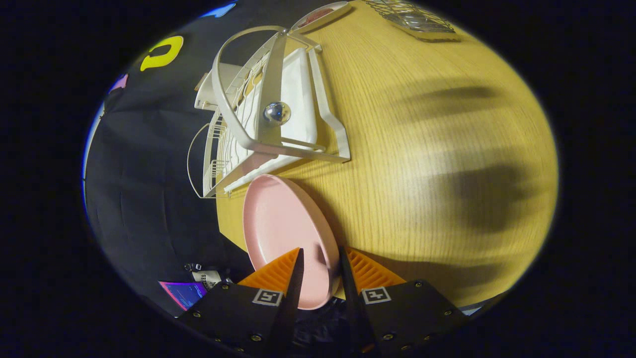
Q1. What's the distance between the wooden table at 422,149 and the surface at 206,212 in mm?
A1. 1086

Q2. how far is the surface at 245,102 from the surface at 421,202 in real life
Answer in mm.
A2. 405

Q3. More than 40 millimetres between the camera and the wooden table at 422,149? Reply YES or NO.
A3. YES.

Q4. Which is the more faraway one, the surface at 245,102 or the surface at 277,124?
A4. surface at 245,102

